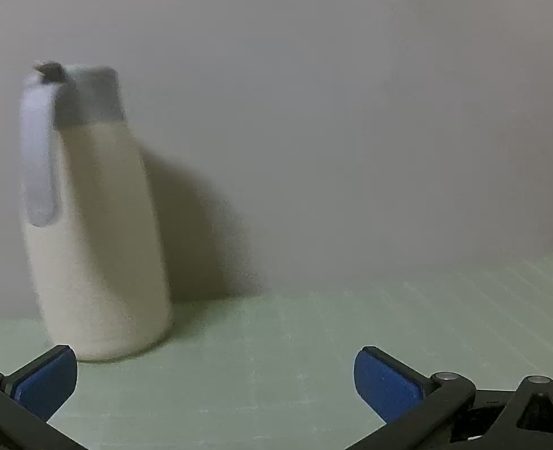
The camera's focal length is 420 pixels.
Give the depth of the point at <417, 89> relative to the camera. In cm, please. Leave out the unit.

48

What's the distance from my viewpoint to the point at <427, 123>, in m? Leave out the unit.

0.49

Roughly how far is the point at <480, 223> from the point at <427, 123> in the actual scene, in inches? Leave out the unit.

6

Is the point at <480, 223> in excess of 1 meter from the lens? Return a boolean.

False

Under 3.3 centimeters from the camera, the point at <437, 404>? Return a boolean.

False

